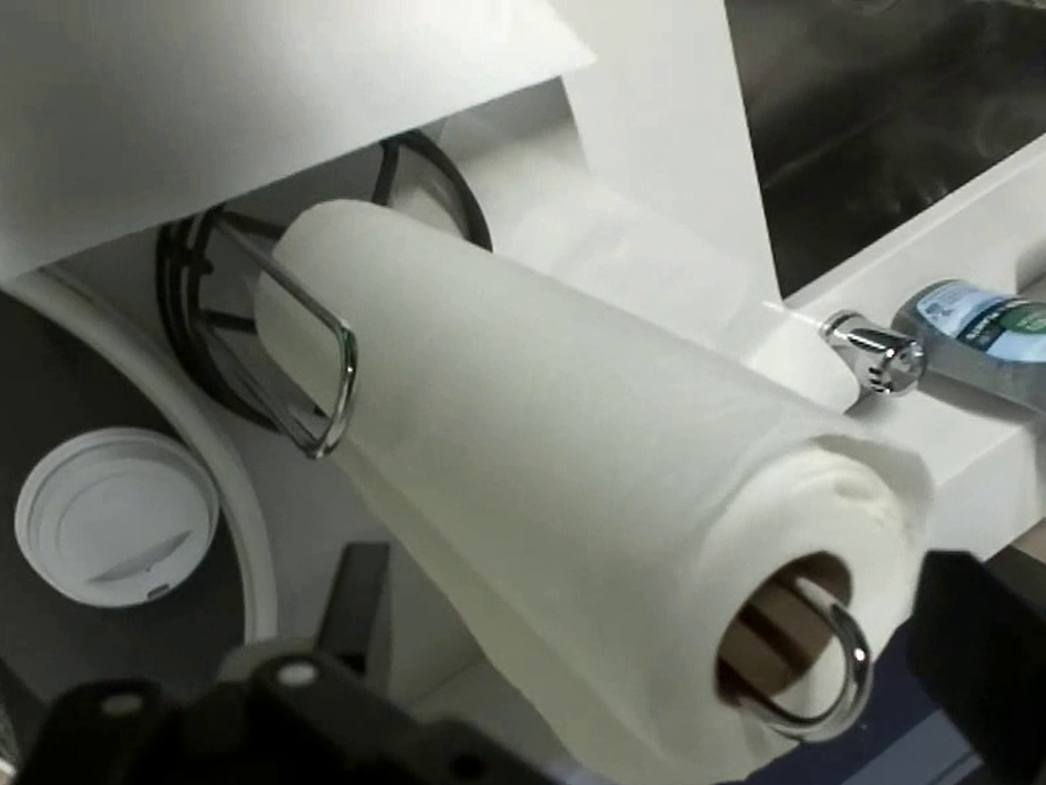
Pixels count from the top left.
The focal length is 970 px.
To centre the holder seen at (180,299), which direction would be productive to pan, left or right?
Left
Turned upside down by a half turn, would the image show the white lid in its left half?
No
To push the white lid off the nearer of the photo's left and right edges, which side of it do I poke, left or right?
Right
